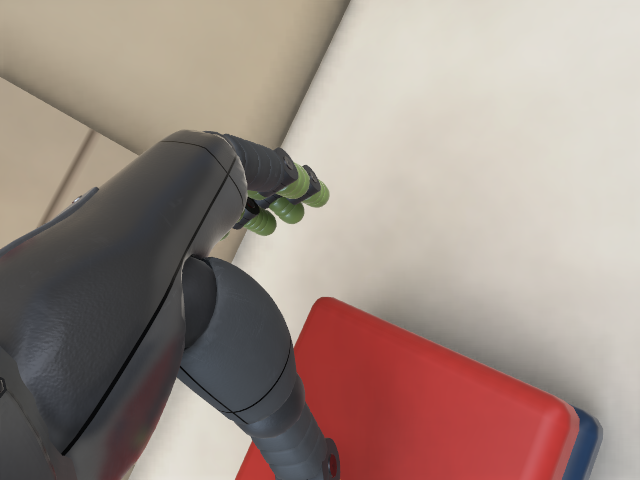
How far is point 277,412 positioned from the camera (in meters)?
0.120

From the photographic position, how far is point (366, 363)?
18.8 centimetres

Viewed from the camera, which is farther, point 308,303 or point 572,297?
point 308,303

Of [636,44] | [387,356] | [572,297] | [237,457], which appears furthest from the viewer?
[237,457]

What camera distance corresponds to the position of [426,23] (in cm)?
35.9

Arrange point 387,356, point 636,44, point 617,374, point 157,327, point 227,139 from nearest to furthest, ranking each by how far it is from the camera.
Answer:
point 157,327
point 227,139
point 387,356
point 617,374
point 636,44

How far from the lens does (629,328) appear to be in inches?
8.26

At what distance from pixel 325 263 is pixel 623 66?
0.224m

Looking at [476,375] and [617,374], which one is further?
[617,374]

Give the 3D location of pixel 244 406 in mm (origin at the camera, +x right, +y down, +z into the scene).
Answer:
(-19, 43, 111)

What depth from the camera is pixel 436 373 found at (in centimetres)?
17.0

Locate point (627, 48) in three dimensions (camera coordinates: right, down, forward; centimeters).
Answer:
(18.2, -11.3, 25.8)

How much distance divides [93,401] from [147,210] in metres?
0.042

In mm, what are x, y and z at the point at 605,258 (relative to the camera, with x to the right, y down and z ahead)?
(148, 10, 226)

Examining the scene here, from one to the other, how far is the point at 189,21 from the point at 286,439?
31.3 centimetres

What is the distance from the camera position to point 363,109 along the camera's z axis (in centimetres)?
36.5

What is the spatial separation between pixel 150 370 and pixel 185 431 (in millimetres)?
311

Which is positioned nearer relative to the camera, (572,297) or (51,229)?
(51,229)

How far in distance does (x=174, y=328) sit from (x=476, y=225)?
227 millimetres

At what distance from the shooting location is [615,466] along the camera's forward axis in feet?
0.639

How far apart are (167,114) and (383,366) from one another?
0.256 meters

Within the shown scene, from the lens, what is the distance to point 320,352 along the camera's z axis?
0.203 metres

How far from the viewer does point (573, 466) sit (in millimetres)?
172
